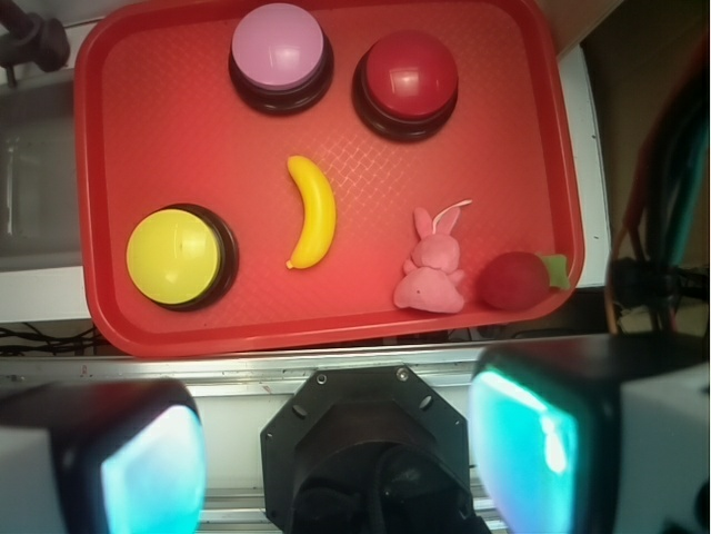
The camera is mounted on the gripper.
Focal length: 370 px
Depth estimate for the pink button at [279, 50], please. Use cm.

26.8 cm.

I'd like the distance from the camera to the yellow button at [176, 256]. Use cm.

26.5 cm.

Tell me how far into the scene the point at [319, 85] sits, measured from the camera. Use cm.

28.8 cm.

Distance of the red ball at [513, 280] relative to the pink button at [279, 50] in cm?

24.5 cm.

